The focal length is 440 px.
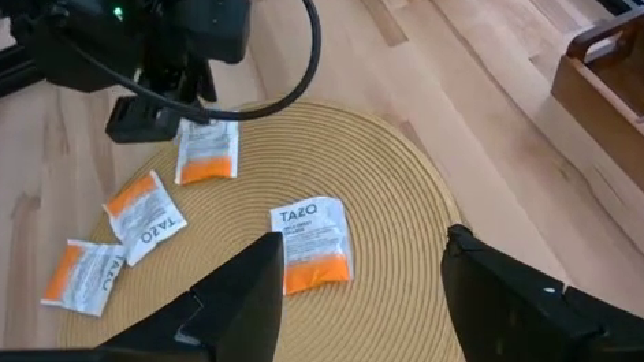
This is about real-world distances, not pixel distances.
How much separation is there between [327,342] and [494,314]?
0.28 m

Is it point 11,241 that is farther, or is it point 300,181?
point 11,241

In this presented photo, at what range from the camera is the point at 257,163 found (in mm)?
442

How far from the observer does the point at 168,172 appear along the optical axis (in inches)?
18.28

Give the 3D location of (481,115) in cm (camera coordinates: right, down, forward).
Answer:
(14.8, -6.1, 41.0)

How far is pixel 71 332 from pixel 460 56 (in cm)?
45.2

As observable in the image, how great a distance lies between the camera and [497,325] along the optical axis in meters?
0.08

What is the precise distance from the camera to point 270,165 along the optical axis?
1.436 ft

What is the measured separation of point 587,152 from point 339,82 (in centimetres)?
24.3

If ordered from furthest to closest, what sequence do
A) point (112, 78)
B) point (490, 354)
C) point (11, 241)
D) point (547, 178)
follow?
point (11, 241) > point (547, 178) > point (112, 78) > point (490, 354)

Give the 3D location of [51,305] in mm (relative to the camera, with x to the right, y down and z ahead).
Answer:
(-254, 117, 420)

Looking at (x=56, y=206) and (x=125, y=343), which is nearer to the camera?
(x=125, y=343)

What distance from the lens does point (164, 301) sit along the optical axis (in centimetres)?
39.1

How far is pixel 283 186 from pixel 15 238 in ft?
0.98

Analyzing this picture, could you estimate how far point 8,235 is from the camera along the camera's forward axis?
478 mm

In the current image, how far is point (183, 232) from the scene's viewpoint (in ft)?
1.38

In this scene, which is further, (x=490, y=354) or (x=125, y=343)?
(x=490, y=354)

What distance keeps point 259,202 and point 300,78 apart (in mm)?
155

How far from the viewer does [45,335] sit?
405 millimetres

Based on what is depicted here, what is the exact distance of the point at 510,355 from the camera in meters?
0.07

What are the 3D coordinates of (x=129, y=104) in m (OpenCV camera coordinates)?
(-0.150, -0.060, 0.348)

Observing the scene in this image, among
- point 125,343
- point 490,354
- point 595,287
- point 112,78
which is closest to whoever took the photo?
point 125,343

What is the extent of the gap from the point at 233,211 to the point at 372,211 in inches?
5.19
